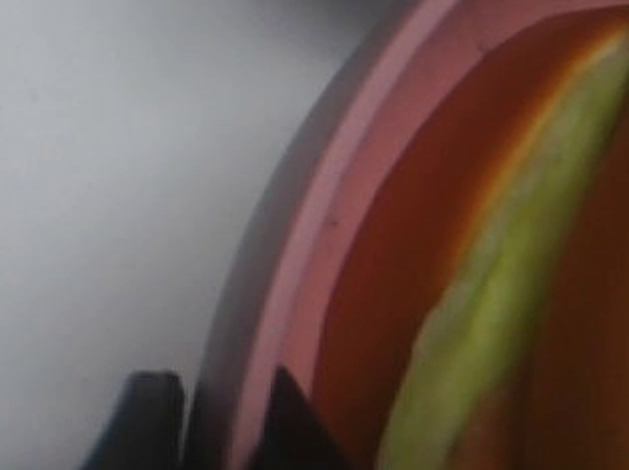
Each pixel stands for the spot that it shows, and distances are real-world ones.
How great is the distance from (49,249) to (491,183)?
0.410 feet

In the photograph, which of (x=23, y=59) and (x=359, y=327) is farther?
(x=23, y=59)

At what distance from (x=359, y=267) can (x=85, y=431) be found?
0.118 metres

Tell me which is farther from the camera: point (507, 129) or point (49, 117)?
point (49, 117)

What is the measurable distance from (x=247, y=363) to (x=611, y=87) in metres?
0.057

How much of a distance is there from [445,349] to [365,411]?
0.012m

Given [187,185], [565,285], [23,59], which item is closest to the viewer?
[565,285]

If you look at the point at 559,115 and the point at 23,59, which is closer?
the point at 559,115

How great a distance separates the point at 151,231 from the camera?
229 millimetres

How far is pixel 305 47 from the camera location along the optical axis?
0.826 feet

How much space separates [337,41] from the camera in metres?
0.257

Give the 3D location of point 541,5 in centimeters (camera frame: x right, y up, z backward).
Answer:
(3.0, 3.0, -13.5)

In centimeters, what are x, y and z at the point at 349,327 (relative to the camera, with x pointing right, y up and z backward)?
(0.4, -1.1, -12.4)

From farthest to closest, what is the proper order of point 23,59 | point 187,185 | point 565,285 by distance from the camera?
point 187,185, point 23,59, point 565,285

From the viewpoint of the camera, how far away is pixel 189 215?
0.770ft

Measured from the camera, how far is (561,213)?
119 mm

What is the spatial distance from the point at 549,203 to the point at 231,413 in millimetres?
45

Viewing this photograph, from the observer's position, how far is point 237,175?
0.241m

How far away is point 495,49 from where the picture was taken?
0.435ft

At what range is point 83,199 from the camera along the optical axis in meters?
0.221

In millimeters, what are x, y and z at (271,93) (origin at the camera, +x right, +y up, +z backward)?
(-11, 35, -246)

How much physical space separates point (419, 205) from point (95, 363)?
0.120 meters

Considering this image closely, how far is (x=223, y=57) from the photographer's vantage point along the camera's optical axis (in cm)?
23.9
